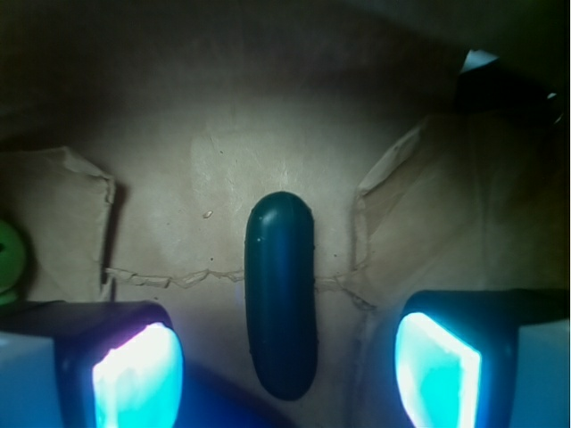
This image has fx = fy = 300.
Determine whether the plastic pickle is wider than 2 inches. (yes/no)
No
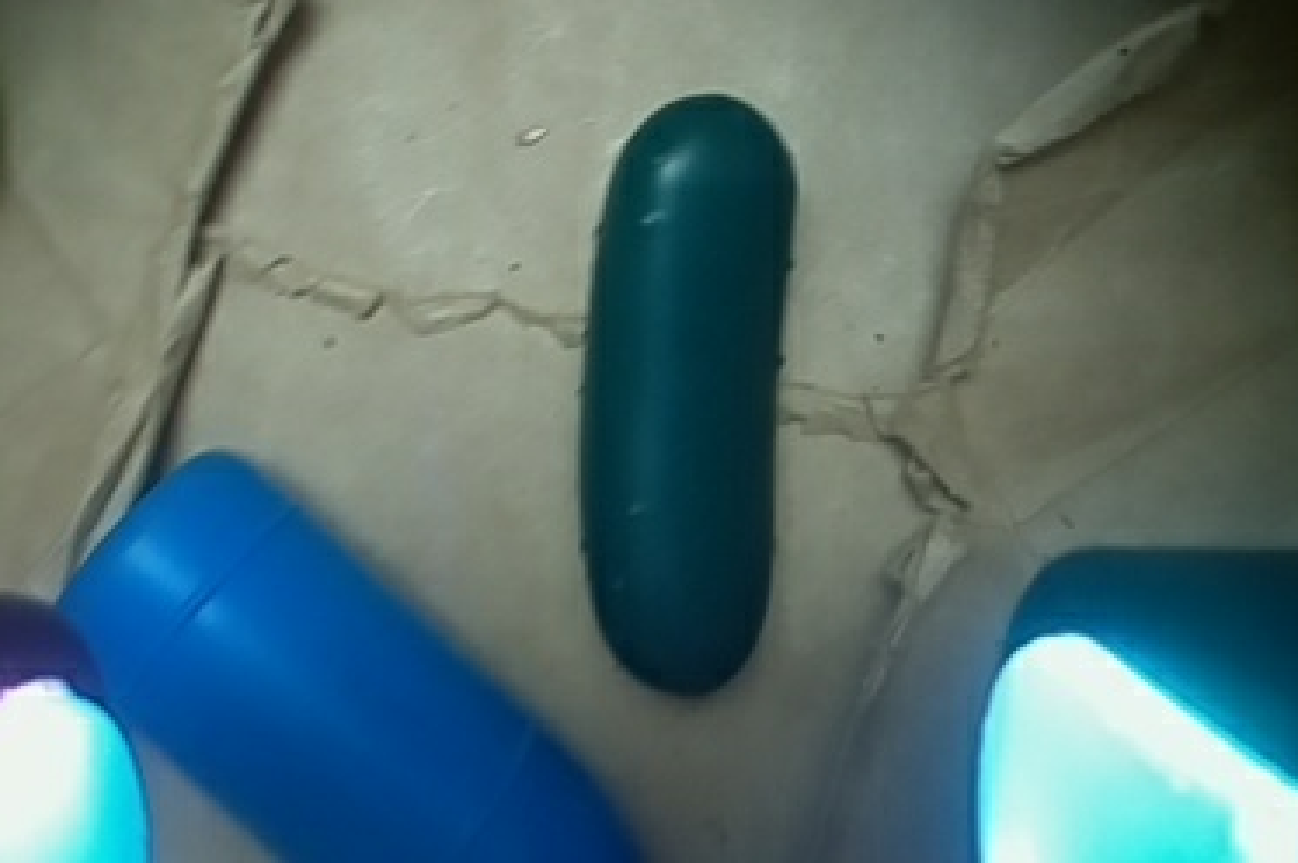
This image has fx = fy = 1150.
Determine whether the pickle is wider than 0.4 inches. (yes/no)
Yes
